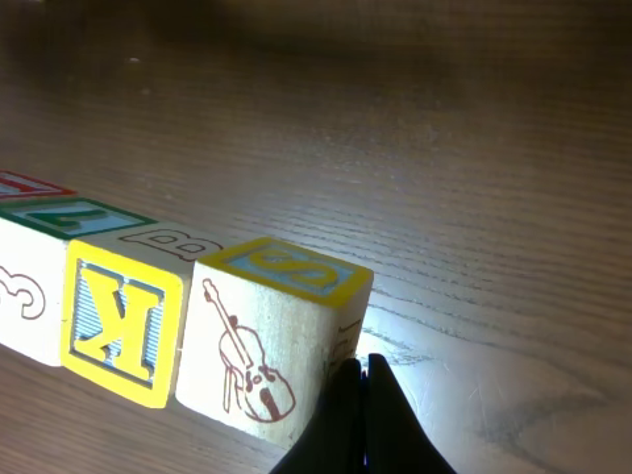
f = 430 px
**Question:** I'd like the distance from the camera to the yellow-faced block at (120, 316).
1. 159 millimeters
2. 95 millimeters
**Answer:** 2

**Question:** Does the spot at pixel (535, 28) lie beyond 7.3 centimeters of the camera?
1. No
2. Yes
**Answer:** 2

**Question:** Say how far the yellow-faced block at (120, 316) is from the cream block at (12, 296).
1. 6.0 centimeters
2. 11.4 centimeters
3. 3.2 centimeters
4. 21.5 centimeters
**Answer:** 3

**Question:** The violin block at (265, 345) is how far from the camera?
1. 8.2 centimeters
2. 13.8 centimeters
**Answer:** 1

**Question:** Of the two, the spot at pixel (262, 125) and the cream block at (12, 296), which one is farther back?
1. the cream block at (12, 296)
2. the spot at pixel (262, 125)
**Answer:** 2

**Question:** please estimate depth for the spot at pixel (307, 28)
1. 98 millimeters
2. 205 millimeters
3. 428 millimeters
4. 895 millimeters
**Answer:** 2

